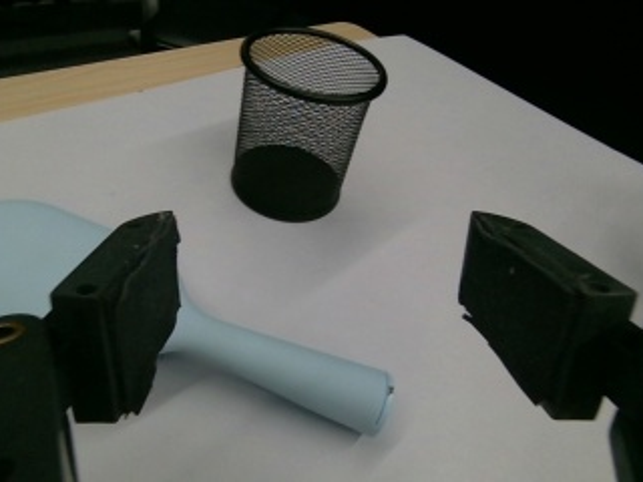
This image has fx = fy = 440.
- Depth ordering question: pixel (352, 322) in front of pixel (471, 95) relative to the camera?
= Yes
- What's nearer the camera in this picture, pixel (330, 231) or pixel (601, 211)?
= pixel (330, 231)
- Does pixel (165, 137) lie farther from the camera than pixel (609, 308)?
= Yes
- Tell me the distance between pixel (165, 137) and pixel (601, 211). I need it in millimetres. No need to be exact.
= 385
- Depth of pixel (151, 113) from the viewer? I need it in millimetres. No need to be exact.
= 355
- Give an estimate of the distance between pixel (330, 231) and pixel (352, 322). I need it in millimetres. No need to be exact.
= 74
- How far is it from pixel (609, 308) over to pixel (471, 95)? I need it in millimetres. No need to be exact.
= 491
